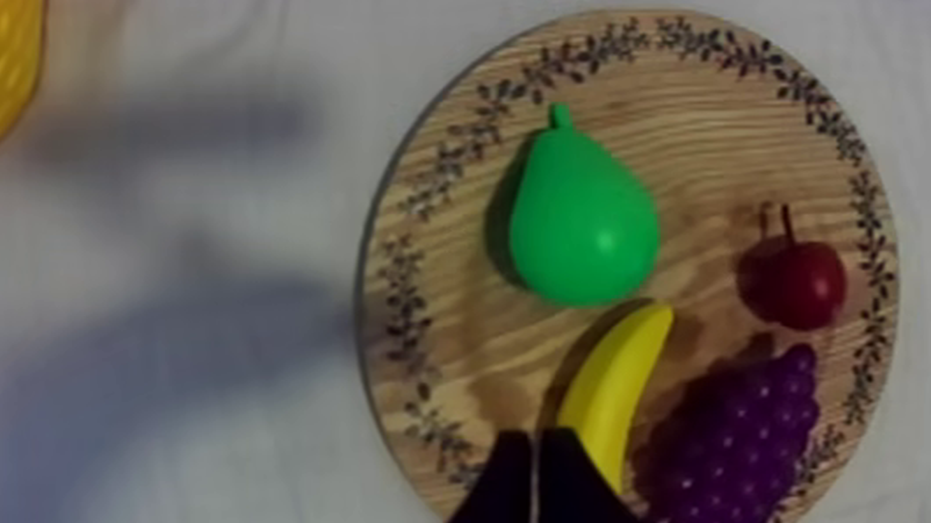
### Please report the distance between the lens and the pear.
Approximately 11.8 inches.

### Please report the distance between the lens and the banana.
Approximately 13.1 inches.

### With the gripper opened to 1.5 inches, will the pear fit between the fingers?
No.

